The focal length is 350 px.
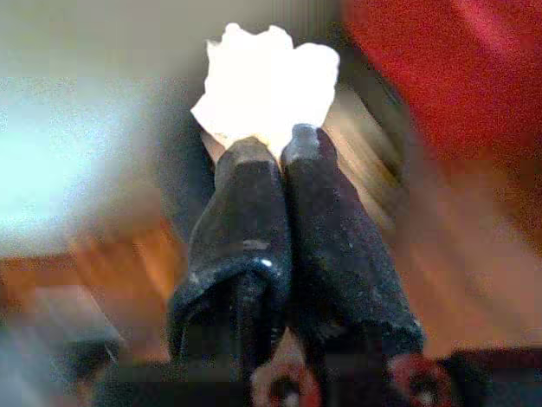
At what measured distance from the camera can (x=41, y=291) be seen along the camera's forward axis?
856 mm

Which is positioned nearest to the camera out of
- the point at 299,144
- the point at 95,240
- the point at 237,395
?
the point at 237,395

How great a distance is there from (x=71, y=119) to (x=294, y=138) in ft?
1.34

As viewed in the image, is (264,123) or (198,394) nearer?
(198,394)

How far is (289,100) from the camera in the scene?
0.314 ft

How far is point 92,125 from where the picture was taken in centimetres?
43.2

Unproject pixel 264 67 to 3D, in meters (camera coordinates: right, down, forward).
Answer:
(-0.002, -0.040, 0.102)

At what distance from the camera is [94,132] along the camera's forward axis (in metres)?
0.45

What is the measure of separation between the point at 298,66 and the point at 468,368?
0.280 feet

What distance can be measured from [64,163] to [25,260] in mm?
476

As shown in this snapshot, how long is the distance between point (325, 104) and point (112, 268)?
33.39 inches

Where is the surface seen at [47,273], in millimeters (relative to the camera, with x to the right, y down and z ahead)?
(-552, 172, 862)

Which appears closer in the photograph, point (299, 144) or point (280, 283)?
point (280, 283)

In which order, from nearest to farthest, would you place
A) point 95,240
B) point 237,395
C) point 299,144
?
point 237,395, point 299,144, point 95,240

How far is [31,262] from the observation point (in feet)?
2.77

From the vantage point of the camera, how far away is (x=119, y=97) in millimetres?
406

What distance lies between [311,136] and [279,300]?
45 mm

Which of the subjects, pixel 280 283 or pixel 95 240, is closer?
pixel 280 283

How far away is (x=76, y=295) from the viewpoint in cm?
83.9

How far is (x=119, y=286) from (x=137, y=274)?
0.06m

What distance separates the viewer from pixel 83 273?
85.1 cm

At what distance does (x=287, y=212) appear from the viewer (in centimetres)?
6.3

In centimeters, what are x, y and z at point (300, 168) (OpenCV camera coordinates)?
(0.6, -0.7, 7.2)
